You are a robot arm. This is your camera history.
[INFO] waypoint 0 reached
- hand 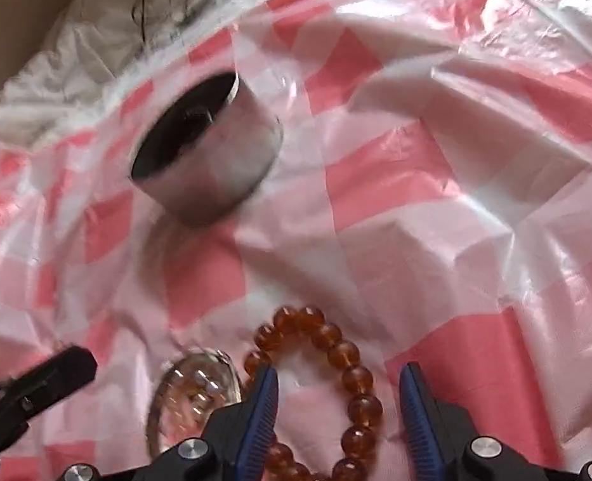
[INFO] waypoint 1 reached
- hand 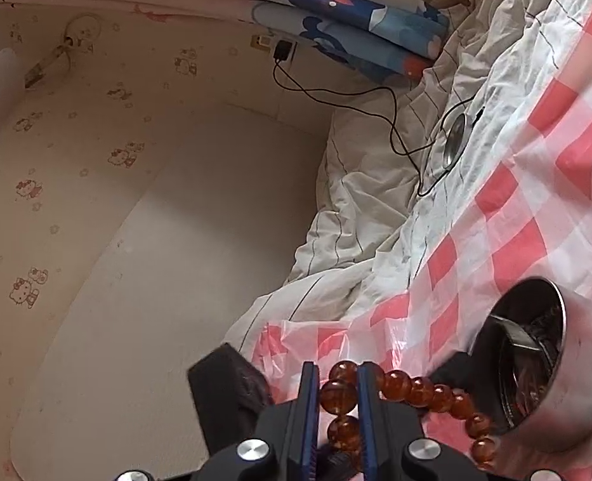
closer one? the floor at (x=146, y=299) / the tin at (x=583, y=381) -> tin
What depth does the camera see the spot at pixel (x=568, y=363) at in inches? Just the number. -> 5.7
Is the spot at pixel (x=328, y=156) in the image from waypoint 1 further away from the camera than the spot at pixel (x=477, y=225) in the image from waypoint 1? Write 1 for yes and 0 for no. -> 1
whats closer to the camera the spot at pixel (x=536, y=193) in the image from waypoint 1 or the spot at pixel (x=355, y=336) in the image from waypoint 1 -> spot at pixel (x=536, y=193) in the image from waypoint 1
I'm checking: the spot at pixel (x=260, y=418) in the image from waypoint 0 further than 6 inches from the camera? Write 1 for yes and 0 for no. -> 0
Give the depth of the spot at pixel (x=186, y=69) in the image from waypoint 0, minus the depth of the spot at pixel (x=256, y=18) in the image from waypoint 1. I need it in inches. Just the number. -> -18.0
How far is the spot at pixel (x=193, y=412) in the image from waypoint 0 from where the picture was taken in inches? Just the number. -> 6.5
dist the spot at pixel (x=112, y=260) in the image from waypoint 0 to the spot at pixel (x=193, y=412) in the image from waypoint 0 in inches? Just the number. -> 6.9
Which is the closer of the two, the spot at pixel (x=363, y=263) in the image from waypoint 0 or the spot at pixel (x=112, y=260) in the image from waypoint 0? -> spot at pixel (x=363, y=263) in the image from waypoint 0
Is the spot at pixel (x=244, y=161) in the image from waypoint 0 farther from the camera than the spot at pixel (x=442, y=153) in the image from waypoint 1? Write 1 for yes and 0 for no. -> 0
